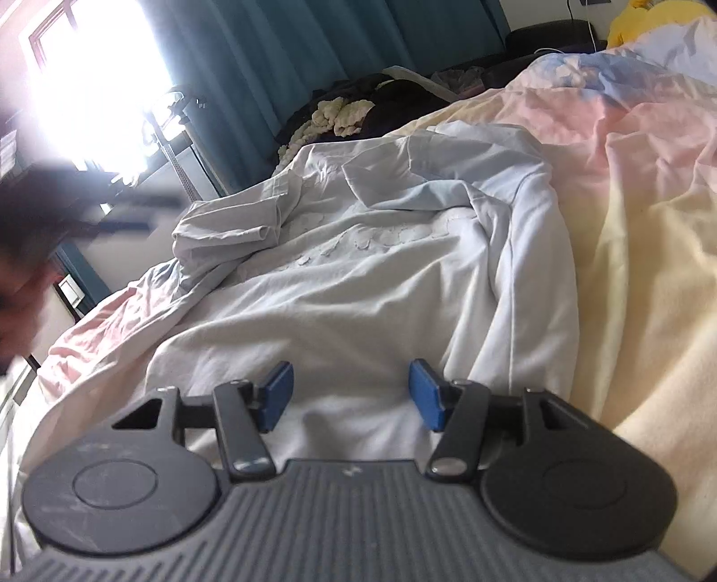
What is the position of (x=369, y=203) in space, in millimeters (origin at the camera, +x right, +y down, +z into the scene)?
(16, -75, 286)

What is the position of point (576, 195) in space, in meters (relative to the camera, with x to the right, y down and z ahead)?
(0.156, -0.065, 0.187)

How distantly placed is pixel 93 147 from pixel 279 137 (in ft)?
3.485

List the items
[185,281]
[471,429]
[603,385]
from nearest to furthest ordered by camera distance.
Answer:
[471,429] → [603,385] → [185,281]

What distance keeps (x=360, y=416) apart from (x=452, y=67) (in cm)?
170.1

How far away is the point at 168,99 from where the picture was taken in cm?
96.7

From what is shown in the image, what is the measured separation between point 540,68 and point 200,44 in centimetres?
136.6

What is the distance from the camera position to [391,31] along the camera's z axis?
1174mm

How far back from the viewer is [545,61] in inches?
14.31

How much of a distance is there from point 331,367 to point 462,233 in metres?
0.113

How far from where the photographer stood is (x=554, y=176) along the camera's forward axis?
8.60 inches

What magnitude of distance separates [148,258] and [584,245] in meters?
1.872

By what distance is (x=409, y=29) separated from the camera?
47.44 inches

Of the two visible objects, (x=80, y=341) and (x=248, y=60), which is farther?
(x=248, y=60)

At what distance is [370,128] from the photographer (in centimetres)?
99.4

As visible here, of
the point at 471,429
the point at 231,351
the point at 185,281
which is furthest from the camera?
the point at 185,281

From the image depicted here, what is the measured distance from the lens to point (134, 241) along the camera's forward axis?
4.937ft

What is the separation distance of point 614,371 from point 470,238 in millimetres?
114

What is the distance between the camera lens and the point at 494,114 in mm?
374

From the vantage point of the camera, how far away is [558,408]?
0.071m

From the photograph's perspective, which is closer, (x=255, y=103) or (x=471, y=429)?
(x=471, y=429)

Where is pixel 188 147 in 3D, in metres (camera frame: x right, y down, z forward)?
(-0.642, -0.563, 1.124)

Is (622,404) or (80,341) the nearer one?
(622,404)
